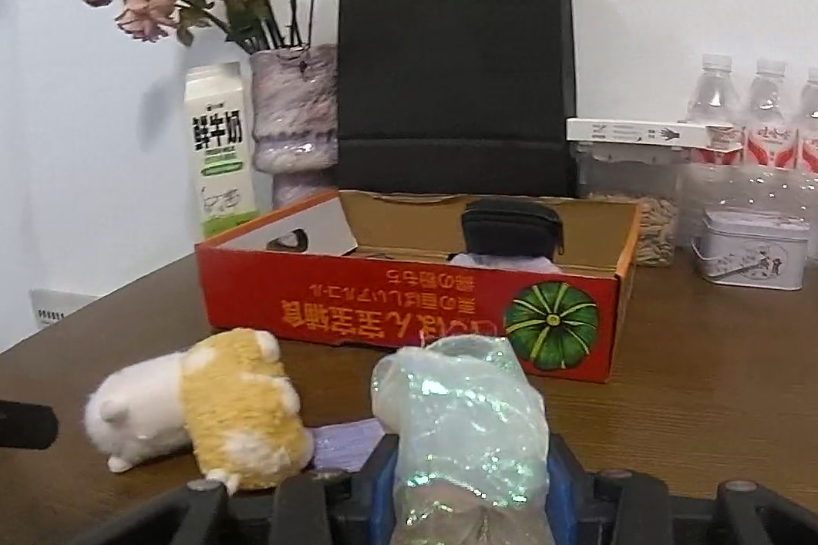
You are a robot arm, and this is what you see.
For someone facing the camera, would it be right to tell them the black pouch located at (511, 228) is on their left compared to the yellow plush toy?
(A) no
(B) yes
(B)
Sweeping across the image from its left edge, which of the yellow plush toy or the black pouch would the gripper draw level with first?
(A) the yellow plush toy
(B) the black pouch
(A)
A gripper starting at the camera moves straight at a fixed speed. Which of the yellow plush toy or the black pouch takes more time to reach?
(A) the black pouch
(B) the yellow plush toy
(A)
